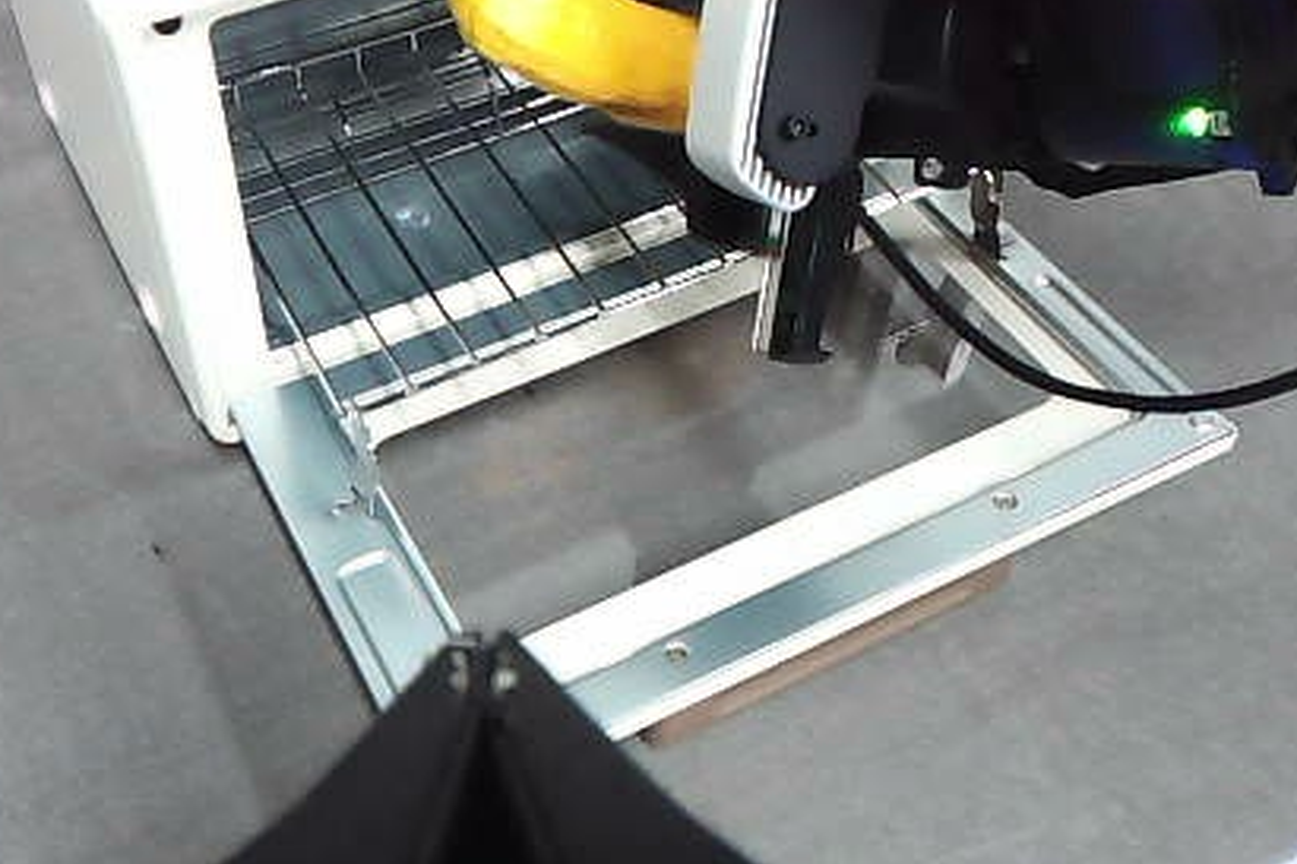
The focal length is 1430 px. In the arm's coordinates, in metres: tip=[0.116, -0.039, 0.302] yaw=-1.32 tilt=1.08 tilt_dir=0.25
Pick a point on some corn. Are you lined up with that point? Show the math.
Corn: at (574, 26)
Spot straight below the gripper: below the image
Error right in the image: about 0.023 m
Error up in the image: about 0.257 m
Image right, in the arm's axes = (cos(yaw), sin(yaw)) = (cos(-1.32), sin(-1.32)) = (0.248, -0.969)
Image up, in the arm's axes = (-sin(yaw), cos(yaw)) = (0.969, 0.248)
Move = error right * image right + error up * image up = 0.023 * (0.248, -0.969) + 0.257 * (0.969, 0.248) = (0.255, 0.041) m
Target = tip + move = (0.116, -0.039) + (0.255, 0.041) = (0.371, 0.002) m
Length of the move = sqrt(0.255^2 + 0.041^2) = 0.258 m
Lined up (within 0.02 m)? 0.258 >= 0.02, so no
